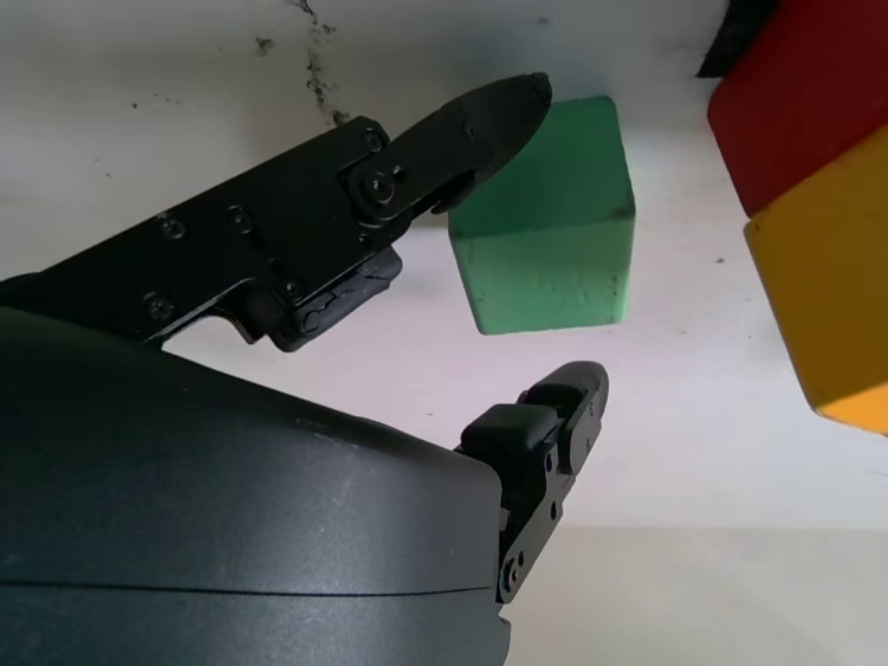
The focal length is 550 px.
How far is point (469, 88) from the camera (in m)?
0.148
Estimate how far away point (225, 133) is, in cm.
16.5
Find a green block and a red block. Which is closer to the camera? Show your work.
Green block: at (541, 239), depth: about 14.6 cm
Red block: at (806, 93), depth: about 11.3 cm
Compare the depths: 11.3 < 14.6
Closer: red block
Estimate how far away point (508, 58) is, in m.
0.140
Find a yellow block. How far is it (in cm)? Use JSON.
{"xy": [819, 243], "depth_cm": 10.9}
